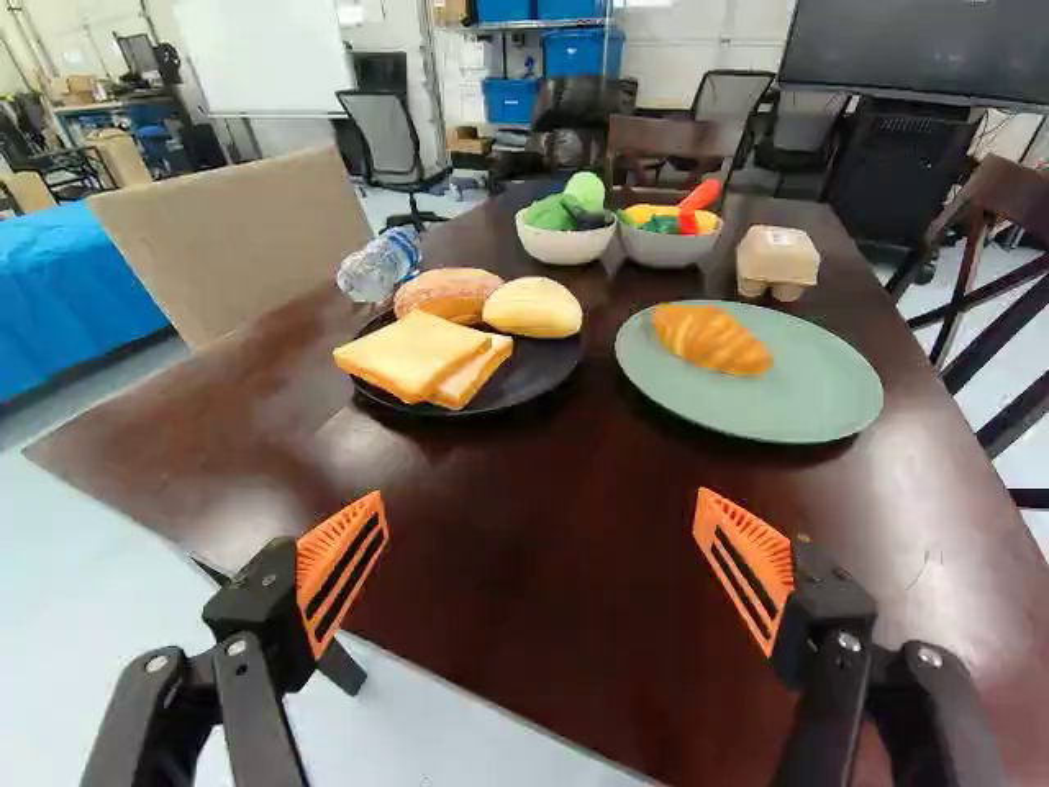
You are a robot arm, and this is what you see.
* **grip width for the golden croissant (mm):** 67
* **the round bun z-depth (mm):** 430
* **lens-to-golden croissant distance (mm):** 405
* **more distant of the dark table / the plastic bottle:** plastic bottle
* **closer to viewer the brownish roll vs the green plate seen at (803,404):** green plate
